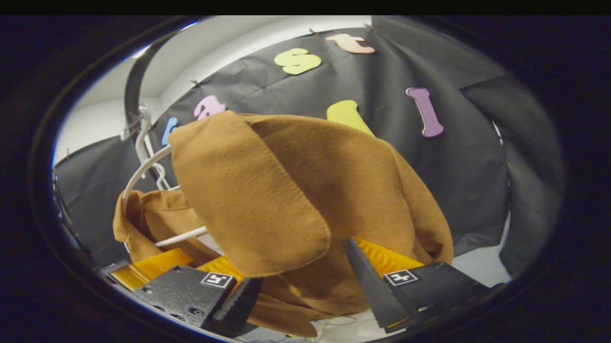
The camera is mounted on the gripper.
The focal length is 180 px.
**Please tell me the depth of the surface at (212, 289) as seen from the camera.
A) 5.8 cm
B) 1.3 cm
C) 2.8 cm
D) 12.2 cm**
A

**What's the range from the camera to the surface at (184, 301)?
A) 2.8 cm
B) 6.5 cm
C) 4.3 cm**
C

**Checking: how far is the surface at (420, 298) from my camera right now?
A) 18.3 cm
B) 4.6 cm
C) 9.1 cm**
B

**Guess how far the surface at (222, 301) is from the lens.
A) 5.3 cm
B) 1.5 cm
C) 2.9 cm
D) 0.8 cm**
A

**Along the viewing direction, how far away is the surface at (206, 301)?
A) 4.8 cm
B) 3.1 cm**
A

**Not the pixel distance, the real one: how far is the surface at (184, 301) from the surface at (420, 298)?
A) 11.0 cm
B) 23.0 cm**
A

